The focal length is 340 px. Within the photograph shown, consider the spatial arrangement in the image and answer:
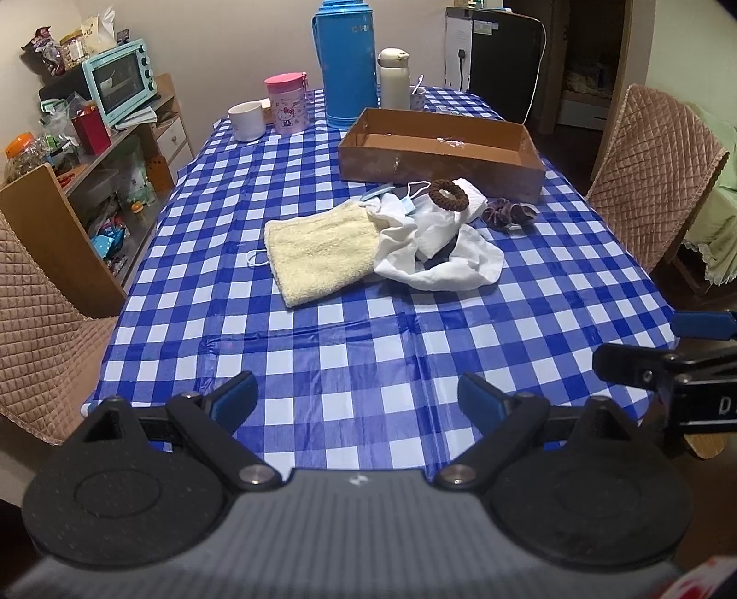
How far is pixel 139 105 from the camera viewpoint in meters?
1.04

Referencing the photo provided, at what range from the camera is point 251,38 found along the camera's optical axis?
1.09 meters

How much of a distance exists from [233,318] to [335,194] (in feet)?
0.88

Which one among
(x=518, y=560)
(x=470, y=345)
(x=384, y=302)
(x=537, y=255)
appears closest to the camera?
(x=518, y=560)

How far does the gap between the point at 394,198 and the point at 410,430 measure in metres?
0.29

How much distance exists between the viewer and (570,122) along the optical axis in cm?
258.9

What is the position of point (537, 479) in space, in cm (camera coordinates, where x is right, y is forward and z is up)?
(3.5, 5.2, -3.6)

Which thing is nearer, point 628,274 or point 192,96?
point 628,274

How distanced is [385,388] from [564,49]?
10.202ft

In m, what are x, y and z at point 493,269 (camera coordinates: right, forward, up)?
(0.169, 0.403, 0.028)

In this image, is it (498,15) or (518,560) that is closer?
(518,560)

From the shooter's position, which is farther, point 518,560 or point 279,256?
point 279,256

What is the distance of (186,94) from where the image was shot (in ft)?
4.02

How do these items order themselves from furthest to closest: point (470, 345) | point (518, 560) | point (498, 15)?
1. point (498, 15)
2. point (470, 345)
3. point (518, 560)

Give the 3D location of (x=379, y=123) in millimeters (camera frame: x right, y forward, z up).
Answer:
(47, 668, 360)

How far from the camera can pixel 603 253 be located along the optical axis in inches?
16.67

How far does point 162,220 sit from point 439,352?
52.5cm

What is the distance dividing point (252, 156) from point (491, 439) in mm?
726

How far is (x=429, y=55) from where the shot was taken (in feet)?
3.95

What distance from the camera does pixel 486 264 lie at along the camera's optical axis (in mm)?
411

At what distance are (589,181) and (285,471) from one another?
2574mm

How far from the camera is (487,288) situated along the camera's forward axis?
1.279 feet

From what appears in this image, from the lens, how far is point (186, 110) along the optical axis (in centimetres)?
128.6
